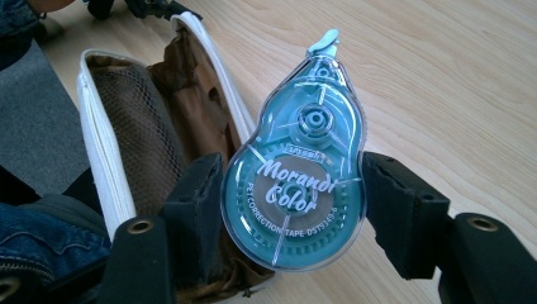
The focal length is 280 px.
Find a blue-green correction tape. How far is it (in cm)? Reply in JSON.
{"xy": [298, 166], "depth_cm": 9.0}
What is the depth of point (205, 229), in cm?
7.5
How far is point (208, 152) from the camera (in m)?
0.266
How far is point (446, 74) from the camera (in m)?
0.296
